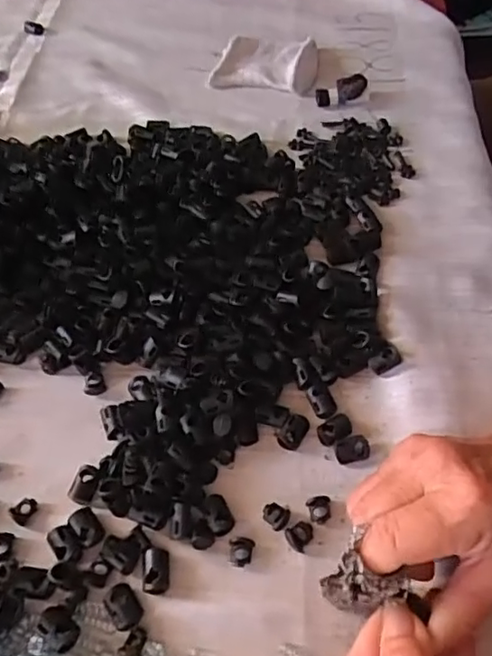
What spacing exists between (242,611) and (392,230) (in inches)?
10.26

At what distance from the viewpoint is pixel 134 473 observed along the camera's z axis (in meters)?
0.339

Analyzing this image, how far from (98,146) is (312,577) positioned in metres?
0.359

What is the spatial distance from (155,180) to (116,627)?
0.293 metres

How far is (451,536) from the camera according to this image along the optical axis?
0.812 feet

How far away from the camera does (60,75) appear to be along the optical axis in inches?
22.17

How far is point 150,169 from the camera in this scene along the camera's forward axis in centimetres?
45.4

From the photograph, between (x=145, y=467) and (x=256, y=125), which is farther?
(x=256, y=125)

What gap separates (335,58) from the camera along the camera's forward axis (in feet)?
1.684

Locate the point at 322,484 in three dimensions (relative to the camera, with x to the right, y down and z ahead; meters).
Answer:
(0.043, 0.087, 0.336)

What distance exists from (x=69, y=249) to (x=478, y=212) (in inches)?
11.57

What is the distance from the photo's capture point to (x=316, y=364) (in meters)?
0.372

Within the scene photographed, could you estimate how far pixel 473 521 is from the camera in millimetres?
246

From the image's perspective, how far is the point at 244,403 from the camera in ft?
1.161

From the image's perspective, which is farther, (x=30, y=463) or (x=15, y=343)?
(x=15, y=343)

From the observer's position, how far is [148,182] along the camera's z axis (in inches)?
17.44

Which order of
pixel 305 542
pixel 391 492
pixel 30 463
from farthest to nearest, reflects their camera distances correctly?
pixel 30 463 > pixel 305 542 > pixel 391 492

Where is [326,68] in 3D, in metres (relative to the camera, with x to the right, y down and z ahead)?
(0.073, -0.236, 0.514)

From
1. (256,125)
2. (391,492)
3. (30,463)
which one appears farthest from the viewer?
(256,125)

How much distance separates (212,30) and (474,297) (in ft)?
1.262

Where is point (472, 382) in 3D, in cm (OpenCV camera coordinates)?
(13.8, 3.3, 35.4)

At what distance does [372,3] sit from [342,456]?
0.427 m

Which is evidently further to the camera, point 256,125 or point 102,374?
point 256,125
